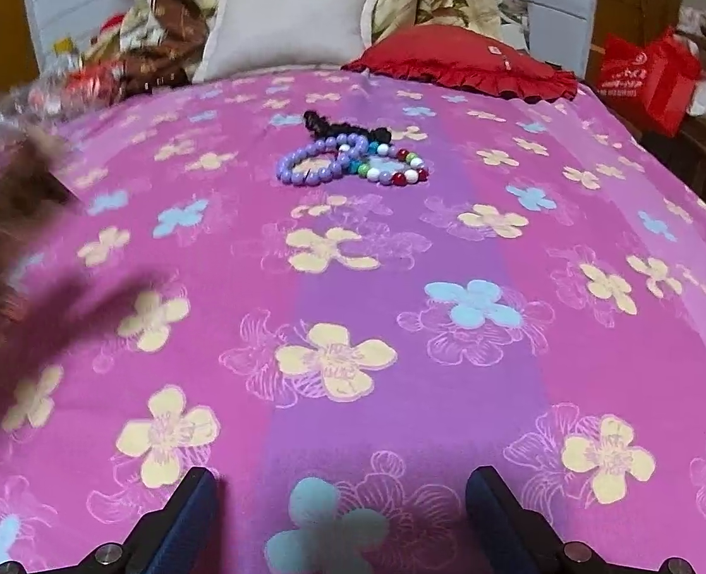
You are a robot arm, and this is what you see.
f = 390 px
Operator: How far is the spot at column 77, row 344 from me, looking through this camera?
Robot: 15.8 cm.
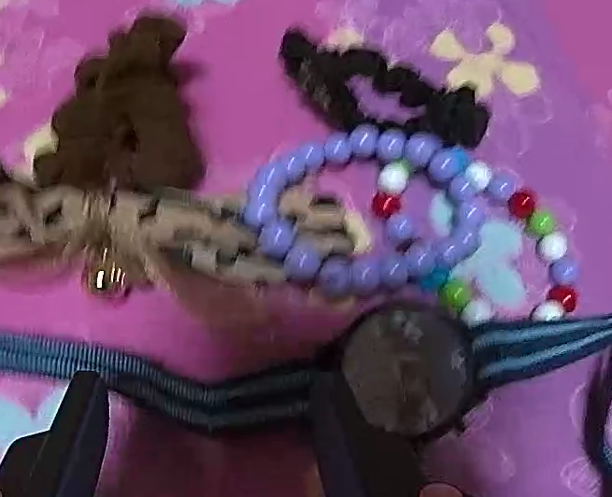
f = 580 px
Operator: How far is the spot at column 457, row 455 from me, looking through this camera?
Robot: 15.1 cm.
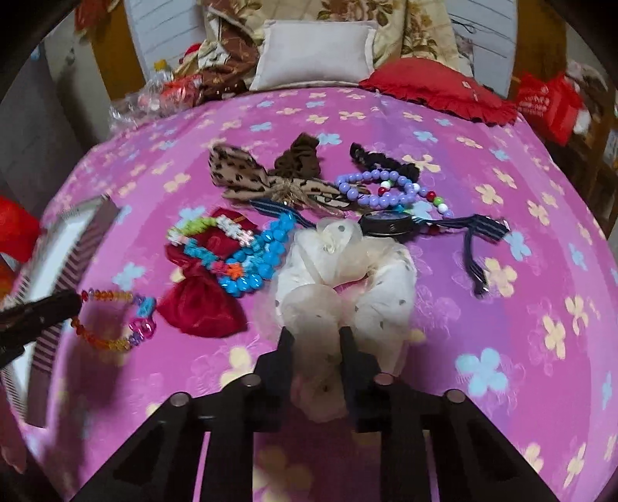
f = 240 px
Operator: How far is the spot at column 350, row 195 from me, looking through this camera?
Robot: 17.9 cm.
